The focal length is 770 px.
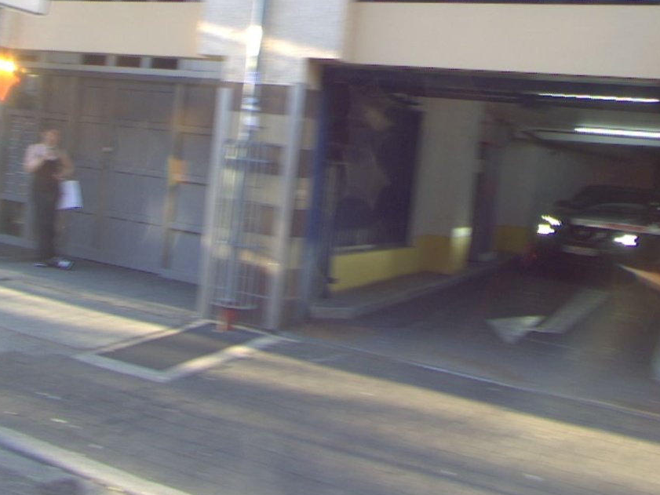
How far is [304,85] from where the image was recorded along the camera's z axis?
653 cm

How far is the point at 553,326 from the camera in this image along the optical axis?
859 cm

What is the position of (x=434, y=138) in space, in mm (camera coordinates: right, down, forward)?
(1458, -1468, 10738)

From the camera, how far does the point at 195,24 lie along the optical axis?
7.18m

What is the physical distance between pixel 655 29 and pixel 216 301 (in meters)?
4.03

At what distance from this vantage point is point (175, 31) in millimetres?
7255

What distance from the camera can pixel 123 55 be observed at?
7.55 m

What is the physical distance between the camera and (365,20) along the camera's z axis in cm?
641

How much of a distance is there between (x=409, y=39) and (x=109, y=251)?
484 centimetres

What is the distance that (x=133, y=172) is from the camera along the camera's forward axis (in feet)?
29.9

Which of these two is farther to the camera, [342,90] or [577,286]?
[577,286]

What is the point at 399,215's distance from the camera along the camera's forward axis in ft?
33.4

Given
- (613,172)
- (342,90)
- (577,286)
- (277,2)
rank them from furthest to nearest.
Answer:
1. (613,172)
2. (577,286)
3. (342,90)
4. (277,2)

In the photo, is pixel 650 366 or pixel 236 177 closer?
pixel 236 177

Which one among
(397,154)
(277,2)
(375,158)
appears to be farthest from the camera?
(397,154)

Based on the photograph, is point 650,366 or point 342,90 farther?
point 342,90

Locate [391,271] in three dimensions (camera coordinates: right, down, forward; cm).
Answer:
(79, 28, 990)

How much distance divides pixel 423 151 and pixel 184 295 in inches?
162

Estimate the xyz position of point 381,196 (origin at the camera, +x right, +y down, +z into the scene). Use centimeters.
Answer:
(64, -61, 962)

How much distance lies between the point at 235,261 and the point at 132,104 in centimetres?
343

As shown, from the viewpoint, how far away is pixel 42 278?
810cm

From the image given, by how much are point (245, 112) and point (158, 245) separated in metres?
2.82

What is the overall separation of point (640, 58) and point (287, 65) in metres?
2.80
